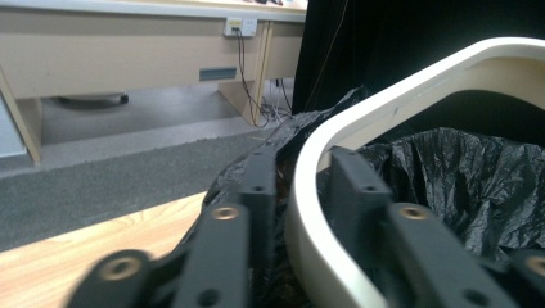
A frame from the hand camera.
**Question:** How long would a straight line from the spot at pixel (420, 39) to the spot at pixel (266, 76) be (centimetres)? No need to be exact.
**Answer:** 85 centimetres

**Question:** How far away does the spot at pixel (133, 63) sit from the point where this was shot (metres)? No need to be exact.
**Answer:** 1.27 metres

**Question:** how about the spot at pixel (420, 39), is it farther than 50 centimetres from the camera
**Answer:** yes

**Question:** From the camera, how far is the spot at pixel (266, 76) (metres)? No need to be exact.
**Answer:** 1.71 metres

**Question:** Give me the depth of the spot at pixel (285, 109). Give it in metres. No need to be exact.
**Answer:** 2.10 metres

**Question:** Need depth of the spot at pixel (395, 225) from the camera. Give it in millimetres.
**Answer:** 66 millimetres

